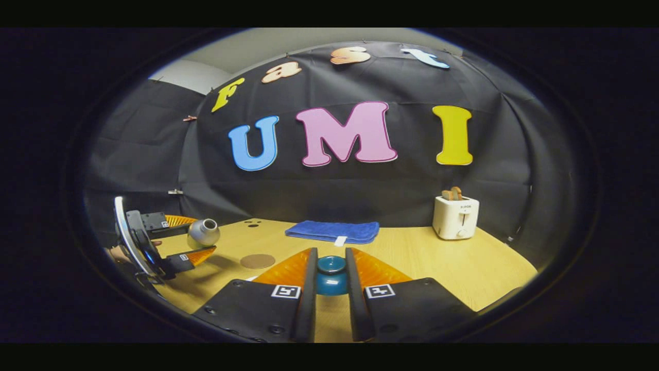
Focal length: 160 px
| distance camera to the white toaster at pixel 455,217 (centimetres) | 31.0 |
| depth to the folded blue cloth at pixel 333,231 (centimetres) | 55.7 |
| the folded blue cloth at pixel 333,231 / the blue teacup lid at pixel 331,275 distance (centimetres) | 45.3 |
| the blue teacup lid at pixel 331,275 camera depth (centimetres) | 10.9 |
